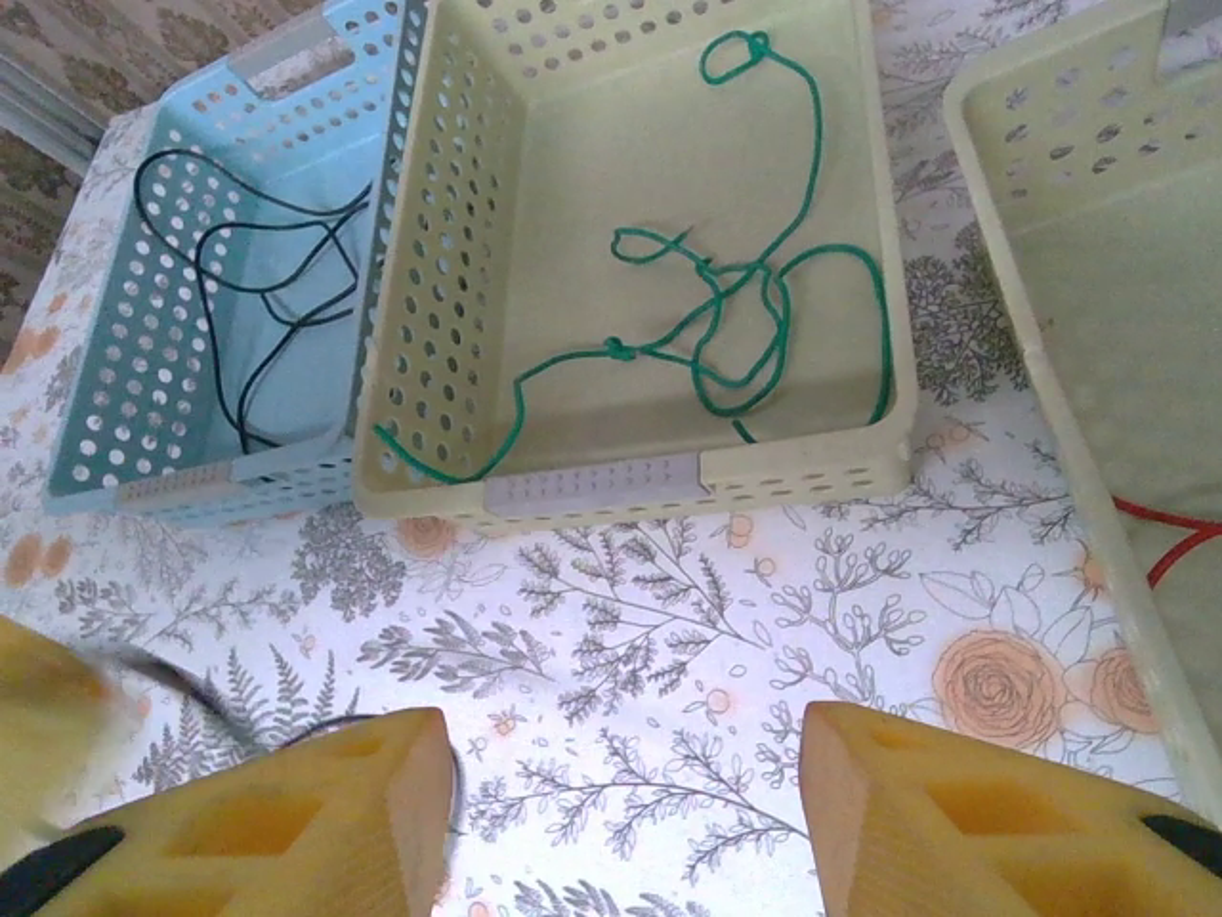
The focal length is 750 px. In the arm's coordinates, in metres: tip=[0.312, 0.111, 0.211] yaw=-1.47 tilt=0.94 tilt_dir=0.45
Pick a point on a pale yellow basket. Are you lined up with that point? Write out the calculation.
Pale yellow basket: pixel (566, 125)
Going straight down, the gripper lands at: (865, 770)
Gap right in the picture: about -0.111 m
Gap up in the picture: about 0.343 m
Picture right, in the arm's axes = (cos(yaw), sin(yaw)) = (cos(-1.47), sin(-1.47)) = (0.101, -0.995)
Picture up, in the arm's axes = (-sin(yaw), cos(yaw)) = (0.995, 0.101)
Move = gap right * picture right + gap up * picture up = -0.111 * (0.101, -0.995) + 0.343 * (0.995, 0.101) = (0.330, 0.145) m
Goal = tip + move = (0.312, 0.111) + (0.330, 0.145) = (0.642, 0.256) m
Length of the move = sqrt(0.330^2 + 0.145^2) = 0.360 m
Lined up (within 0.02 m)? 0.360 >= 0.02, so no
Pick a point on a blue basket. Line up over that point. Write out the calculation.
Blue basket: pixel (146, 447)
Going straight down, the gripper lands at: (865, 770)
Gap right in the picture: about -0.373 m
Gap up in the picture: about 0.182 m
Picture right, in the arm's axes = (cos(yaw), sin(yaw)) = (cos(-1.47), sin(-1.47)) = (0.101, -0.995)
Picture up, in the arm's axes = (-sin(yaw), cos(yaw)) = (0.995, 0.101)
Move = gap right * picture right + gap up * picture up = -0.373 * (0.101, -0.995) + 0.182 * (0.995, 0.101) = (0.143, 0.390) m
Goal = tip + move = (0.312, 0.111) + (0.143, 0.390) = (0.455, 0.501) m
Length of the move = sqrt(0.143^2 + 0.390^2) = 0.415 m
Lined up before the move (within 0.02 m)? 0.415 >= 0.02, so no
